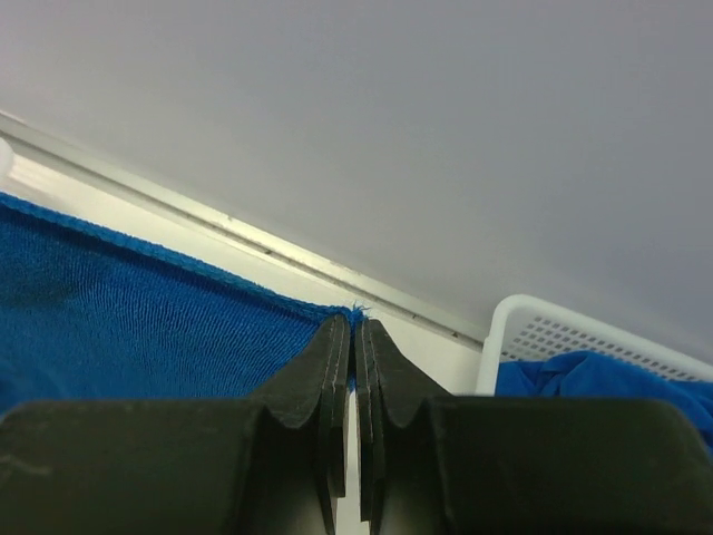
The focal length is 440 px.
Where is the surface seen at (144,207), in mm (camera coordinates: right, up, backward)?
(-260, 72, -540)

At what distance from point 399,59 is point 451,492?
321 millimetres

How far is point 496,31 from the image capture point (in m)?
0.270

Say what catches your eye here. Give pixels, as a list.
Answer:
- towel (134, 323)

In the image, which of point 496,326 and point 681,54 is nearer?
point 681,54

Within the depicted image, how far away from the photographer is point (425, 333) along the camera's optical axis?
1.737 feet

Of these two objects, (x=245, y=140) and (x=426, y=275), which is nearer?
(x=245, y=140)

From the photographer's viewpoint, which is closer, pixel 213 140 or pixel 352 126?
pixel 352 126

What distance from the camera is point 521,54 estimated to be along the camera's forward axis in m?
0.275

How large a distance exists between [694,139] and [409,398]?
0.310 m

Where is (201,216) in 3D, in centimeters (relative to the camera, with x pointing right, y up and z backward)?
(-19.3, 6.2, -55.3)

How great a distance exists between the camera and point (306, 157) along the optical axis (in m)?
0.427

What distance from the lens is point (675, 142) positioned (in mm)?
286

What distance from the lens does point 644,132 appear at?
28.8 cm

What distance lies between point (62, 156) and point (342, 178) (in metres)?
0.382

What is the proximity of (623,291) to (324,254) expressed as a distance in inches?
12.98

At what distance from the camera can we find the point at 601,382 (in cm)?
45.4

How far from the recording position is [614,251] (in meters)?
0.384
